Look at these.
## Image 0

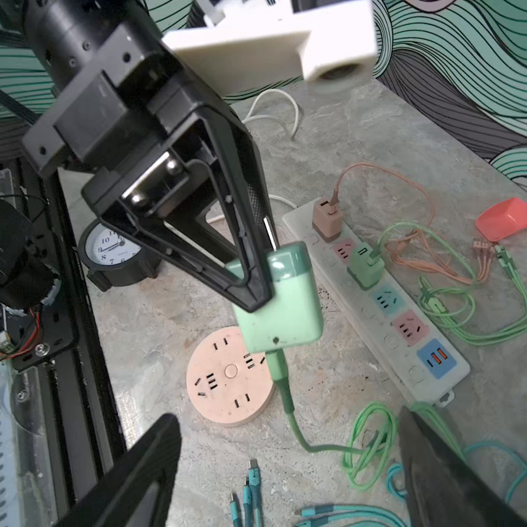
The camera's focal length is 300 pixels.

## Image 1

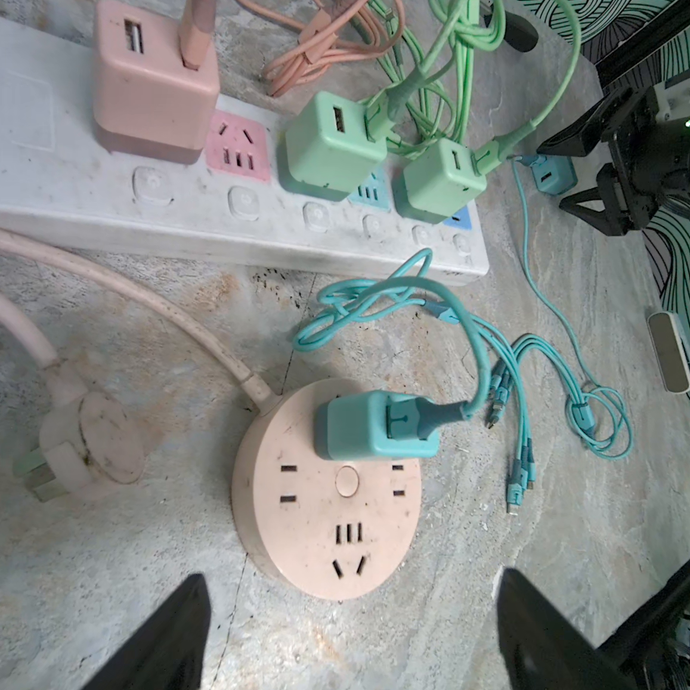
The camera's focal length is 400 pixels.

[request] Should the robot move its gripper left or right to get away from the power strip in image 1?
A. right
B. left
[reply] A.
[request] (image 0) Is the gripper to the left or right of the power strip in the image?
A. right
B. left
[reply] B.
